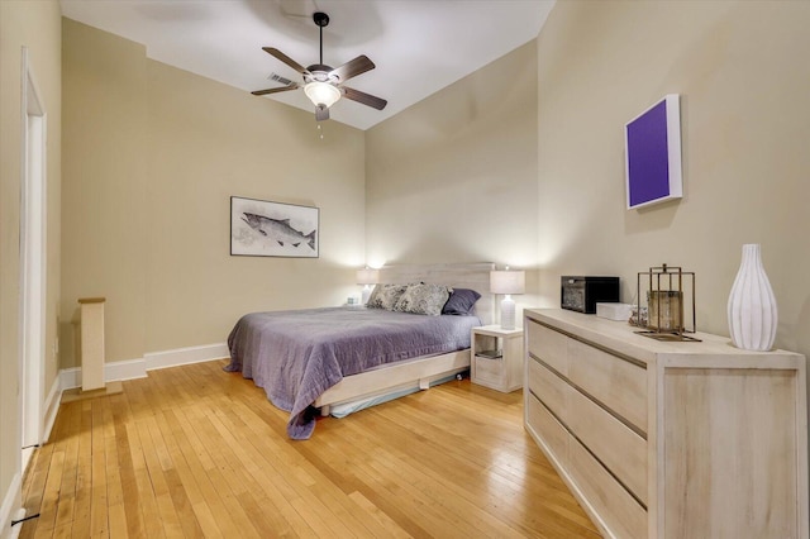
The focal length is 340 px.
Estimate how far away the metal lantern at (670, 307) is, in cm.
145.8
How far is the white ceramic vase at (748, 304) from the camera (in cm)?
110.0
